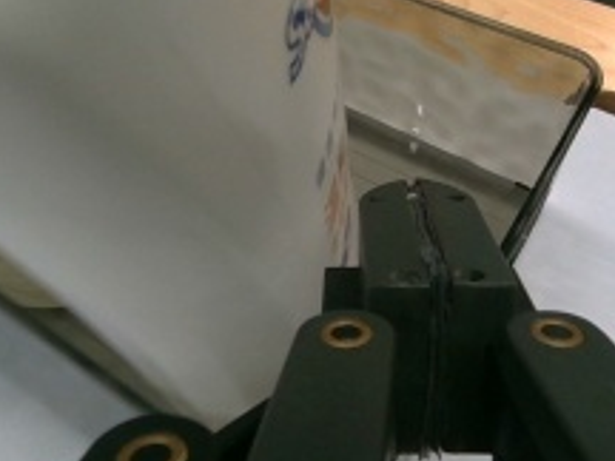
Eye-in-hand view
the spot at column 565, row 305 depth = 21.9 centimeters
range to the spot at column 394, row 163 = 25.9 centimeters
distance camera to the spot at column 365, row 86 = 25.8 centimeters
